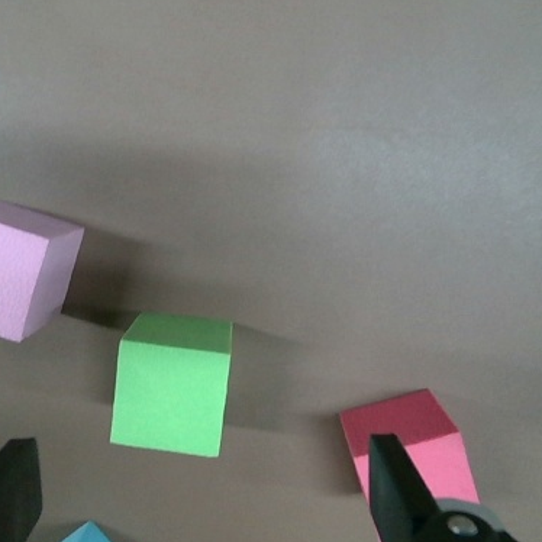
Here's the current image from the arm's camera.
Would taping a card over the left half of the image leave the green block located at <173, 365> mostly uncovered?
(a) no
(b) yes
(a) no
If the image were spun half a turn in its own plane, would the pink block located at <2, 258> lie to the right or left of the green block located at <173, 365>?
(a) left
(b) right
(b) right
